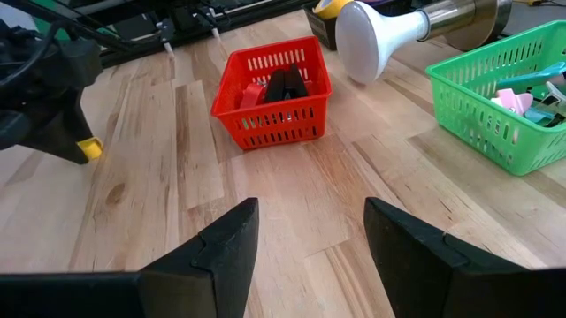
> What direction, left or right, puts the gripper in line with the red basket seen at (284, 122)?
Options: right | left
left
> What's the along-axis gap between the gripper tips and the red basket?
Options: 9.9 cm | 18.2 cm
18.2 cm
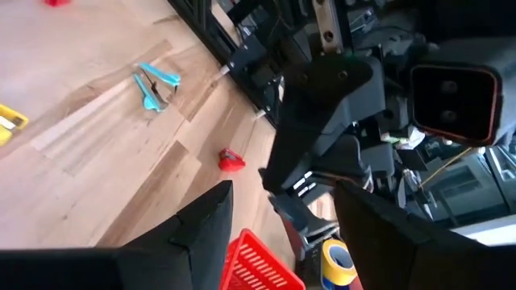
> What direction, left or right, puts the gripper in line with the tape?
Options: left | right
right
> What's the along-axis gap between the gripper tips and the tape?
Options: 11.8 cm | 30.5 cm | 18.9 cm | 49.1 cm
18.9 cm
